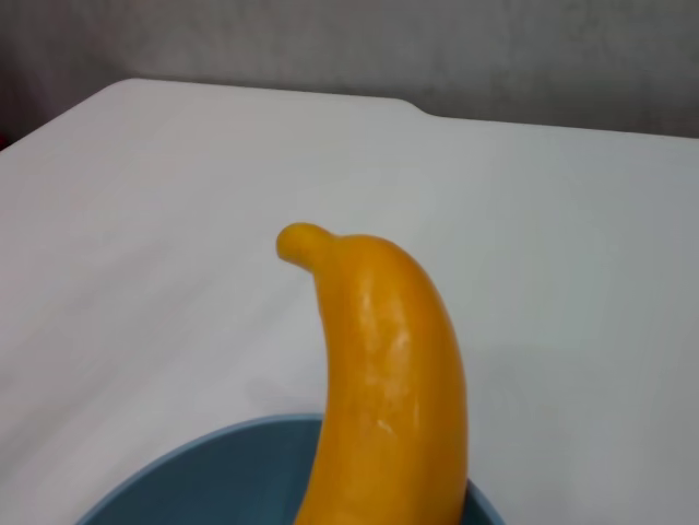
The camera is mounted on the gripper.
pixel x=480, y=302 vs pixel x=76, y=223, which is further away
pixel x=76, y=223
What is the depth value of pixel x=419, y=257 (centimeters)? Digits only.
39.9
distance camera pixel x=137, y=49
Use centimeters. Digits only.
76.4
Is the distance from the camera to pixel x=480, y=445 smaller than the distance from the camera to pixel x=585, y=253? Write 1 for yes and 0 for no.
1
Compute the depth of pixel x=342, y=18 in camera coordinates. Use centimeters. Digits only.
57.3
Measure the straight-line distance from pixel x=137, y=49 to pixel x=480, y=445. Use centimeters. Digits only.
65.3
